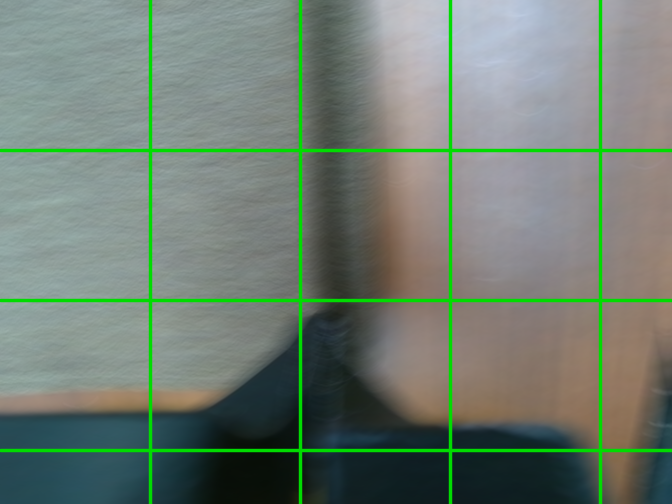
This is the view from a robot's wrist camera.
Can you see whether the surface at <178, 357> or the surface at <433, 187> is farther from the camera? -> surface at <178, 357>
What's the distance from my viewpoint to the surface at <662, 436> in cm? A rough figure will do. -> 17
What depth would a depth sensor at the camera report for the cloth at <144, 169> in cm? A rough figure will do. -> 16
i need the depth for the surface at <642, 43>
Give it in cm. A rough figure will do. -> 13
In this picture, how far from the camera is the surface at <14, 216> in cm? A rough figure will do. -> 17
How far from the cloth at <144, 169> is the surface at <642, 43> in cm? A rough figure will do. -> 16
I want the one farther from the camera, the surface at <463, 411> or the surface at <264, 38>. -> surface at <463, 411>
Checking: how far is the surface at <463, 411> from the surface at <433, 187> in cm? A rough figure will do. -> 9
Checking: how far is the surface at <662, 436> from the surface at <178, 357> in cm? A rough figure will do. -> 19
